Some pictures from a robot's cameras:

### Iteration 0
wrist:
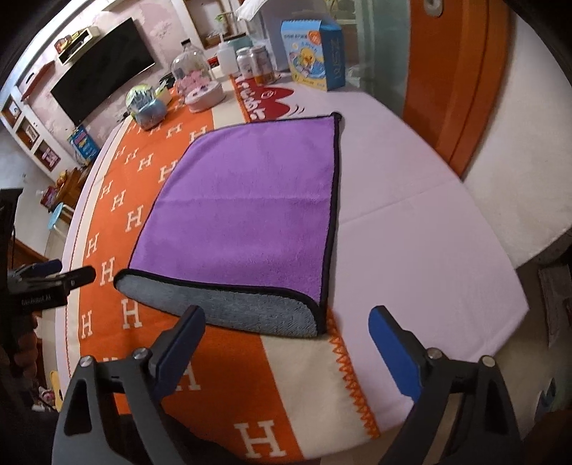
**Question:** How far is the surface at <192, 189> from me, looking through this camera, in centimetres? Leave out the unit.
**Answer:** 31.0

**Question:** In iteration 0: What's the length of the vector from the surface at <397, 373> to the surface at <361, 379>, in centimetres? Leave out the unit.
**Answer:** 12.1


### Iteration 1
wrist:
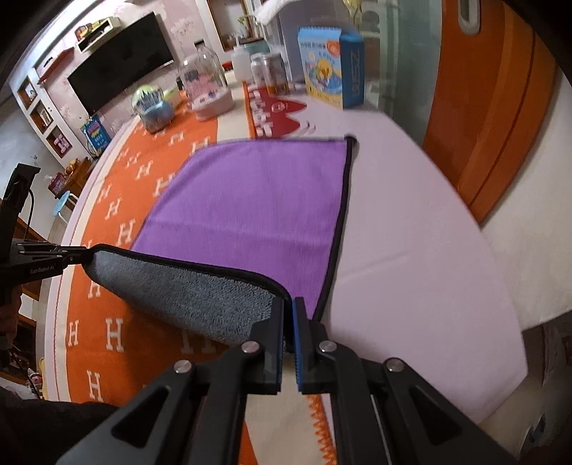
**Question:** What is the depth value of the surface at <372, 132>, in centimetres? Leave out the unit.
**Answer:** 31.7

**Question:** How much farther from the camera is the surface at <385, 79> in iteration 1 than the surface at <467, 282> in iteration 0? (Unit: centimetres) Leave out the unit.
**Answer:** 29.4

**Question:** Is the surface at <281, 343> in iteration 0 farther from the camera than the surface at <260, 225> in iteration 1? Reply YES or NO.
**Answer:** NO

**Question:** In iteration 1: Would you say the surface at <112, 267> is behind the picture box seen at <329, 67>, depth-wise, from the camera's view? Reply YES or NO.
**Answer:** NO

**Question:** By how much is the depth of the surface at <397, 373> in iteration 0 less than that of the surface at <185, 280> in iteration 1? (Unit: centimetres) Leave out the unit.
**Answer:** 7.9

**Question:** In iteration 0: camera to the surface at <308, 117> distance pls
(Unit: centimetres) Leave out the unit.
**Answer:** 33.4

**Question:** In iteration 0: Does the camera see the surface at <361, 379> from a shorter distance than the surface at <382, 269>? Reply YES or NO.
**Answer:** YES

